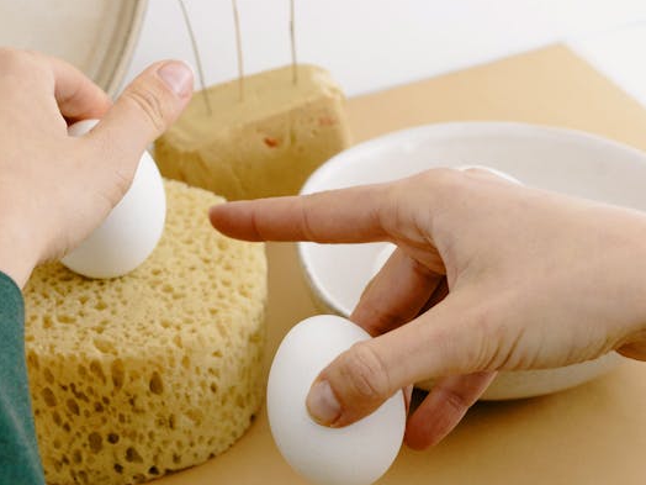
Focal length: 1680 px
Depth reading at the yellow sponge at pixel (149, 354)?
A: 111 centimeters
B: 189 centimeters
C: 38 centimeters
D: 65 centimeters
D
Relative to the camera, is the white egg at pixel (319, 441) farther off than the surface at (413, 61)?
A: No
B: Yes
A
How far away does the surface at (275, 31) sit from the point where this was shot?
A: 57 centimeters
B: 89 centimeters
B
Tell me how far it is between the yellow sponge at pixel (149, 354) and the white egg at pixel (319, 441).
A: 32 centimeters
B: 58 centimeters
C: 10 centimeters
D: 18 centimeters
C
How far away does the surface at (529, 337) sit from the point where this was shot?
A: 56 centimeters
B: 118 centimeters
A
